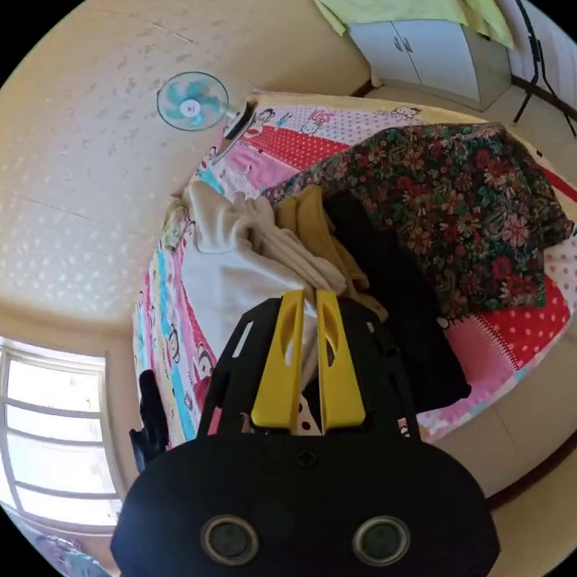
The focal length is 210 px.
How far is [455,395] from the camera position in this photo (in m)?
0.151

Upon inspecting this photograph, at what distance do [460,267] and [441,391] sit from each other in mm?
137

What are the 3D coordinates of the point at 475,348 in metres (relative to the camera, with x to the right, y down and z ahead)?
(0.204, 0.064, 0.165)

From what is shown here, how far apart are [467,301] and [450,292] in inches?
0.86

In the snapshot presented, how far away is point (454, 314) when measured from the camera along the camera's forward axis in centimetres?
18.7

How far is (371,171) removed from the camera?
0.887 ft

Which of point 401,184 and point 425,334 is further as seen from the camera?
point 401,184

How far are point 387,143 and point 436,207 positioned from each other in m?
0.131

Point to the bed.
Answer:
(535, 328)

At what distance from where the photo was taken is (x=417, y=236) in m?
0.225

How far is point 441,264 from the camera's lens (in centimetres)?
20.1

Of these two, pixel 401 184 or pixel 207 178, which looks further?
pixel 207 178

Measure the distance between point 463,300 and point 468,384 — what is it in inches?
3.75

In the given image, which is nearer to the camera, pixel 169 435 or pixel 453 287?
pixel 453 287

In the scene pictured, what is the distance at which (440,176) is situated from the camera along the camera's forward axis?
0.676 feet

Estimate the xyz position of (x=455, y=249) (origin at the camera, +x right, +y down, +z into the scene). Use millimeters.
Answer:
(189, -47, 188)

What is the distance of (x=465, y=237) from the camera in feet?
0.593

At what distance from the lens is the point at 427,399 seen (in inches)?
6.34
